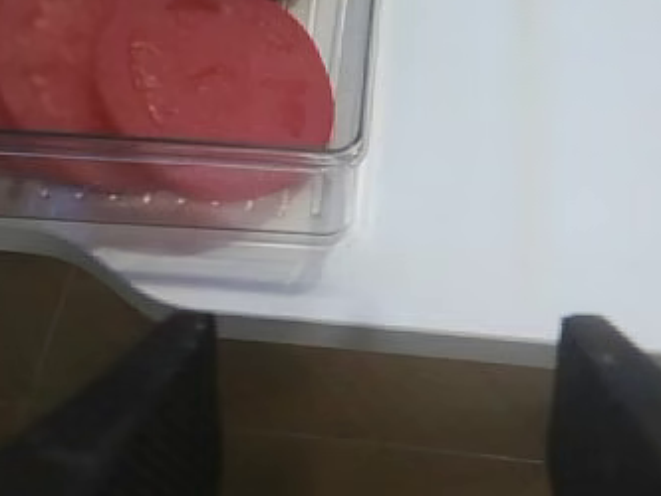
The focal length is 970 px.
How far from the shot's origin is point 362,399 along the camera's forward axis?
1.154m

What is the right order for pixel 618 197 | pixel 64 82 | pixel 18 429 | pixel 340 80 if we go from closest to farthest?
pixel 64 82 → pixel 618 197 → pixel 340 80 → pixel 18 429

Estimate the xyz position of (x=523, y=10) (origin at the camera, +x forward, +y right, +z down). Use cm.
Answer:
(36.1, 7.3, -9.0)

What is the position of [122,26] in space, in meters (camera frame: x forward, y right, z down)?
(0.303, -0.065, -0.069)

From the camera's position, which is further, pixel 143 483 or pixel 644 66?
pixel 644 66

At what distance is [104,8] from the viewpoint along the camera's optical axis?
30.7cm

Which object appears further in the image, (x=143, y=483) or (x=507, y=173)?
(x=507, y=173)

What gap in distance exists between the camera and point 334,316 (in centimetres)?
29.6

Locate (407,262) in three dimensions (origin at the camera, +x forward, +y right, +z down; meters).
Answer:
(0.305, 0.024, 0.005)

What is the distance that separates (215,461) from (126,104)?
0.189 meters

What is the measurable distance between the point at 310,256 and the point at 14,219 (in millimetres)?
95

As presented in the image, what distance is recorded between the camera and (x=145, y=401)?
9.5 cm

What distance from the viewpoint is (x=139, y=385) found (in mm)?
98

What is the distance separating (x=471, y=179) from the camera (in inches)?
12.65

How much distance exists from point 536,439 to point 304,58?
87.6 centimetres

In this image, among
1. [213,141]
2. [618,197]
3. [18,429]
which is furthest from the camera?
[18,429]

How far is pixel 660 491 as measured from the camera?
0.081 m

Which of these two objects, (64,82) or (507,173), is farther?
(507,173)

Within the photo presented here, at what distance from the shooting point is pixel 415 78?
34.5 centimetres

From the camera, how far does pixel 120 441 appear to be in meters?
0.087

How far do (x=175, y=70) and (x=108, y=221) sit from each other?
0.052 metres

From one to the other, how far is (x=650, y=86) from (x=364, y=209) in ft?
0.380

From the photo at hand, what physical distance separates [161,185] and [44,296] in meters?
0.960
